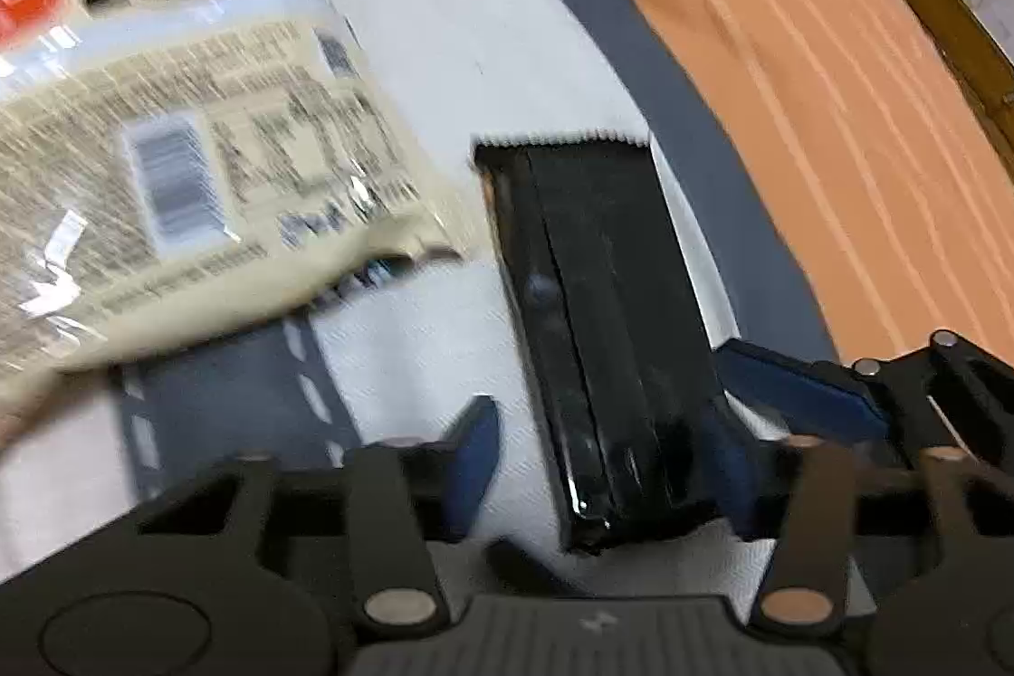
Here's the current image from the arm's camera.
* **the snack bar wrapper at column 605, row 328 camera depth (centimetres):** 17.4
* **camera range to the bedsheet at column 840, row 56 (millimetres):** 294
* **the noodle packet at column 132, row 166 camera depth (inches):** 4.9
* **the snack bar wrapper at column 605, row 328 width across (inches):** 2.0
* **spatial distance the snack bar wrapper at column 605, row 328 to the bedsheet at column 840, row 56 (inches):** 7.8
